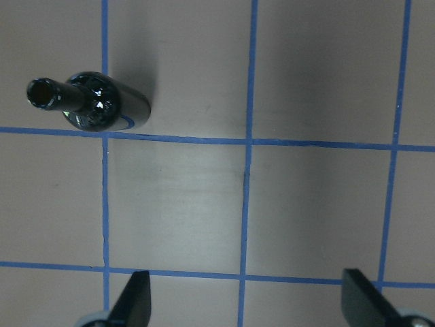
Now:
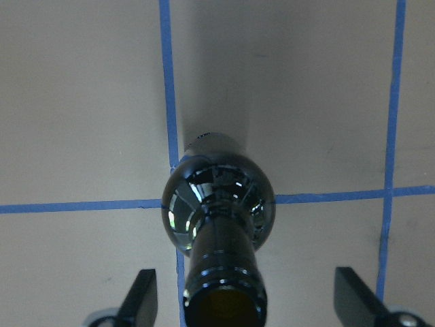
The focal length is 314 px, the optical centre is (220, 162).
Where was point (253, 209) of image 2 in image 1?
[103, 99]
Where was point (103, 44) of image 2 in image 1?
[67, 29]
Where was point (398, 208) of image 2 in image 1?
[256, 153]
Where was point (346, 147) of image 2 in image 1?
[219, 106]
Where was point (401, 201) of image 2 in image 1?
[258, 148]
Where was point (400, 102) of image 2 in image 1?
[255, 79]
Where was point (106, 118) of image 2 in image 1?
[64, 75]
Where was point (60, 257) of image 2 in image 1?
[27, 166]
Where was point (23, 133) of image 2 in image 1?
[13, 80]
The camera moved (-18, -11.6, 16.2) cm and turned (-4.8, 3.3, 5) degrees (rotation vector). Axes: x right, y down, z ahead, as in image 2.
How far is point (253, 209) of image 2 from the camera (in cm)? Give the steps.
In image 1: (103, 99)
Lens distortion: small
Without the rotation = (103, 99) rotated by (4.8, -3.3, -5) degrees = (73, 81)
Shift in x = 73 - 253 = -180 px
Pixels from centre = 73 - 220 = -147 px
Depth = (focal length * move right - pixels from centre * move ahead) / shift = (314 * (-18) - (-147) * 16.2) / (-180) = (-5652 - (-2381.4)) / (-180) = -3270.6 / (-180) = 18.2 cm
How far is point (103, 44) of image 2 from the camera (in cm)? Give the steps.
In image 1: (67, 29)
Lens distortion: small
Without the rotation = (67, 29) rotated by (4.8, -3.3, -5) degrees = (24, 8)
Shift in x = 24 - 103 = -79 px
Pixels from centre = 24 - 220 = -196 px
Depth = (focal length * move right - pixels from centre * move ahead) / shift = (314 * (-18) - (-196) * 16.2) / (-79) = (-5652 - (-3175.2)) / (-79) = -2476.8 / (-79) = 31.4 cm
